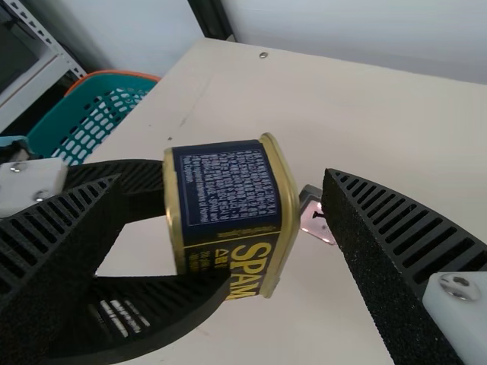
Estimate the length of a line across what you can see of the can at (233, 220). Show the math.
True span ~ 5.2 cm
Opposite edges: (169, 230), (299, 210)
Span in pixels = sqrt((299 - 169)**2 + (230 - 210)**2) = 132 px
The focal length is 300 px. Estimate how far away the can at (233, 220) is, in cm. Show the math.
Depth = focal length * true span / span in pixels = 300 * 5.2 / 132 = 11.8 cm
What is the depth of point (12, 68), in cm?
94.5
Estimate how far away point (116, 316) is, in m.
0.11
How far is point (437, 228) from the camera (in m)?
0.08
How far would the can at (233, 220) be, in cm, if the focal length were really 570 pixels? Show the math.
Depth = focal length * true span / span in pixels = 570 * 5.2 / 132 = 22.5 cm
